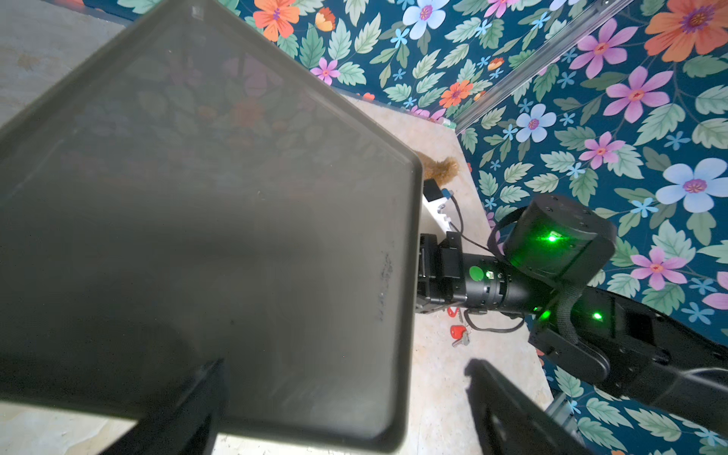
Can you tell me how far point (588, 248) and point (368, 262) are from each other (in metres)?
0.183

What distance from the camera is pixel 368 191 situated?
0.185 metres

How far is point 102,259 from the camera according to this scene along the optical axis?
9.9 centimetres

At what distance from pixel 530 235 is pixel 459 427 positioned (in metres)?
0.375

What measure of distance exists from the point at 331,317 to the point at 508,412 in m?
0.087

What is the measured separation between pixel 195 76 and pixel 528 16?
27.39 inches

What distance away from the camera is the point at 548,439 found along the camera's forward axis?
6.0 cm

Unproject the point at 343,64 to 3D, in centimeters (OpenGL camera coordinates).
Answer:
(-1.8, 32.1, -52.8)

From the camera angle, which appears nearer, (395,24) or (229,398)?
(229,398)

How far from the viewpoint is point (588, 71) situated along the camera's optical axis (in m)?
0.565

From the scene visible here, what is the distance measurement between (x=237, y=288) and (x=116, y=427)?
23.2 cm

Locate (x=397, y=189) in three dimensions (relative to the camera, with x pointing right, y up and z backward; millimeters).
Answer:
(36, 30, -202)

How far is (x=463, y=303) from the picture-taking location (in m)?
0.251

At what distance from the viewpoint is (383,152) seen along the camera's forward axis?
0.207m

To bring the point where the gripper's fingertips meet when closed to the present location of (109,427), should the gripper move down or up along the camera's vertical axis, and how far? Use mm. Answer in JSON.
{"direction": "down", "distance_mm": 113}

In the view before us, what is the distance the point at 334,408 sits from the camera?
4.90 inches

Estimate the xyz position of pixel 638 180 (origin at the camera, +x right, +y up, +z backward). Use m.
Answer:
(0.582, 0.093, -0.514)

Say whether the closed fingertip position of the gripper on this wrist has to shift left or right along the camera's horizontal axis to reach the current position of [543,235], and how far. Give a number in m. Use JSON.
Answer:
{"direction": "right", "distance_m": 0.159}

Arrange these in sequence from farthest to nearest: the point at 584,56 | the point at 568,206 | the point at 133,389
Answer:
the point at 584,56
the point at 568,206
the point at 133,389

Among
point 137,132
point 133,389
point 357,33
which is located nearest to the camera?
point 133,389

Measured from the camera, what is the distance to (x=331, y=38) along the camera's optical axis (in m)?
0.473

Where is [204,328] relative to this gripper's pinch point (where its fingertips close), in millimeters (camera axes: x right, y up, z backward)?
(-64, 11, -14)

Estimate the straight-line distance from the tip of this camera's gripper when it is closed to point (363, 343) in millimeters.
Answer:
50

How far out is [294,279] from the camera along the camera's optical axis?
136mm

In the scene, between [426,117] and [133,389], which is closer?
[133,389]

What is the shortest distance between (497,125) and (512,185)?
6.63 inches

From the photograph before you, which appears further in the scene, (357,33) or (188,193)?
(357,33)
